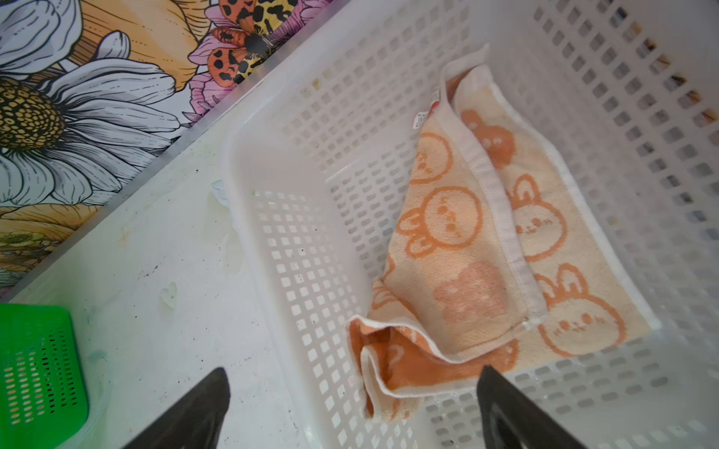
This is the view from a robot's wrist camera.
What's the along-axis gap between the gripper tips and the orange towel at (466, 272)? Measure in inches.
4.0

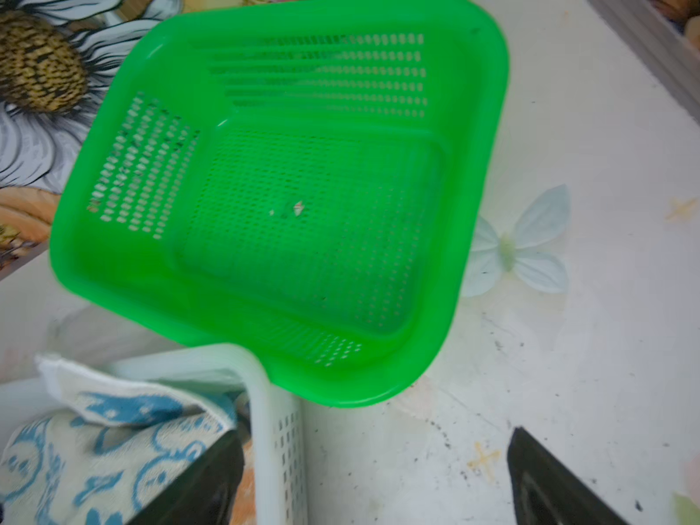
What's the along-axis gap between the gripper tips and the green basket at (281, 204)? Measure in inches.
10.4

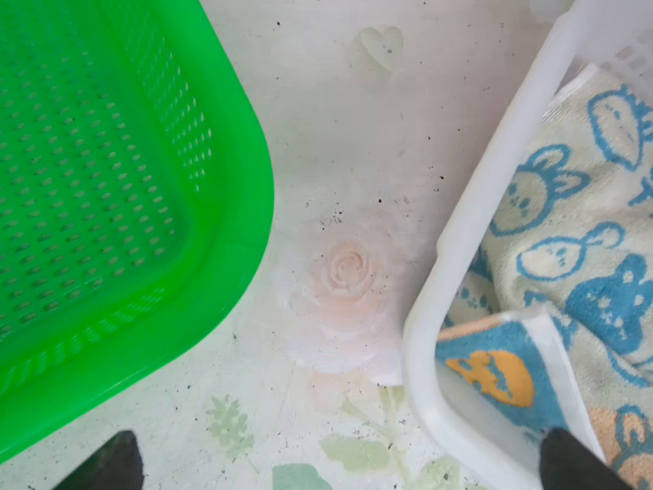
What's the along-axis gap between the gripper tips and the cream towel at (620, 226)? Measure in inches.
5.6

